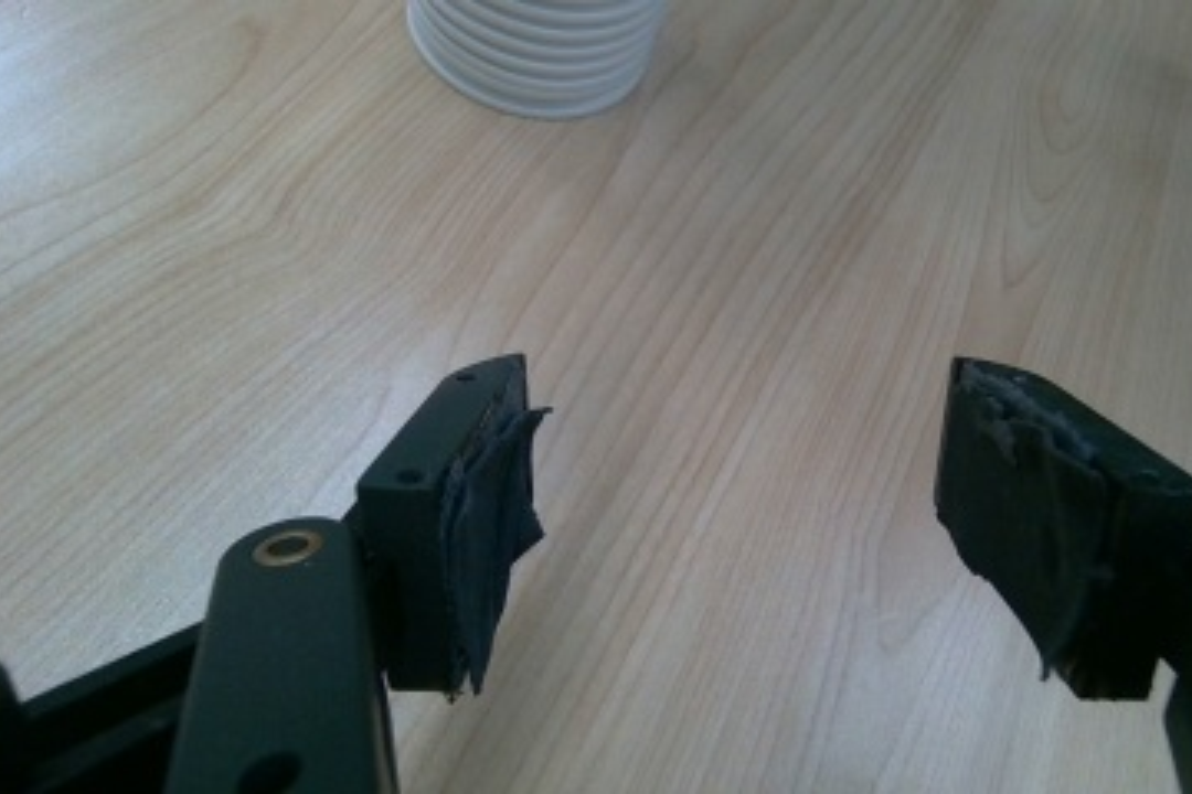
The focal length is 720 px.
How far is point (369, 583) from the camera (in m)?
0.07
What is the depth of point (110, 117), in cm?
17.2
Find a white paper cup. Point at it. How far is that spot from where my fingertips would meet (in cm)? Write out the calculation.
Where the fingertips would meet: at (729, 410), depth: about 11.2 cm
White paper cup: at (544, 57), depth: about 18.9 cm
Ahead = object depth - fingertip depth = 18.9 - 11.2 = 7.7 cm
Right of the fingertips: about -4.2 cm
Down from the fingertips: about -9.2 cm
Total distance = sqrt(ahead^2 + right^2 + down^2) = sqrt(7.7^2 + (-4.2)^2 + (-9.2)^2) = 12.7 cm
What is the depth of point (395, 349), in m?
0.17
